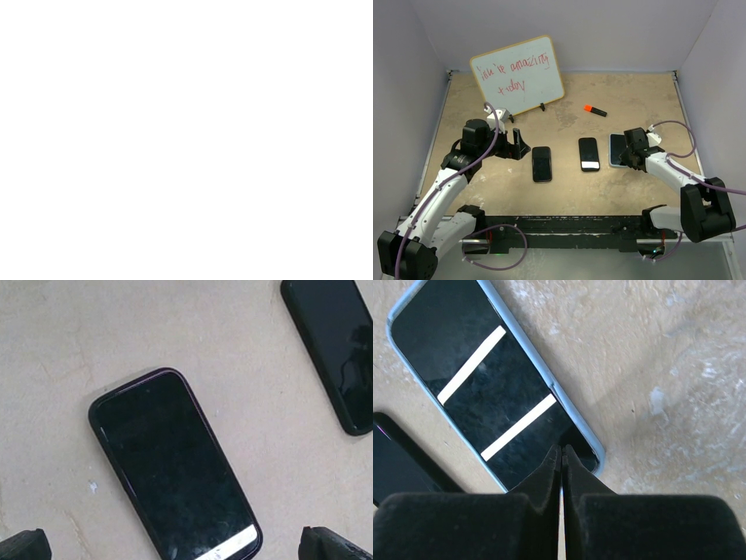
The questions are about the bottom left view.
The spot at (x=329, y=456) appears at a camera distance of 37.1 cm.
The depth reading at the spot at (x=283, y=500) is 34.6 cm.
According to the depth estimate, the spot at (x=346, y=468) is 37.6 cm from the camera.
